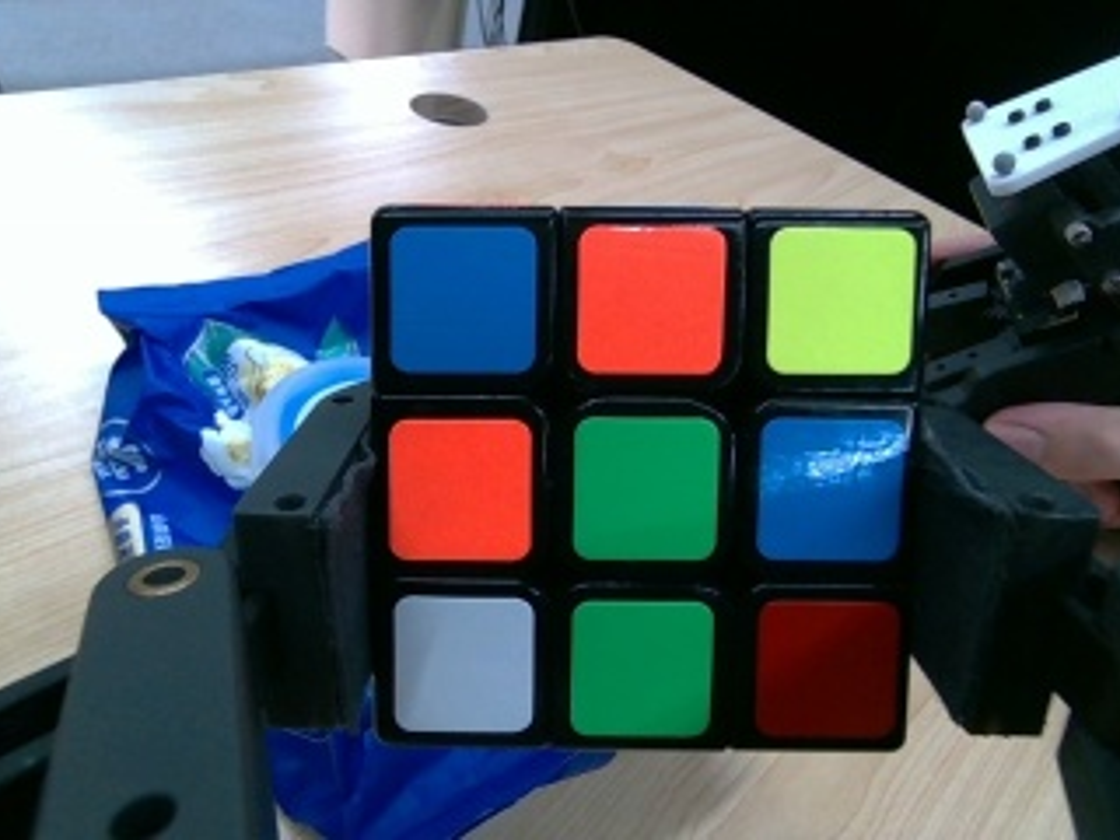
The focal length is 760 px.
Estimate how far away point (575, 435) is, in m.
0.086
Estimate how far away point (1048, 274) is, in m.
0.224
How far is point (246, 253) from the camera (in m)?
0.326
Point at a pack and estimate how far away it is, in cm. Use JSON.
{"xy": [180, 421], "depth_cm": 22.0}
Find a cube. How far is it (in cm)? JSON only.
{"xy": [645, 474], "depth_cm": 8.6}
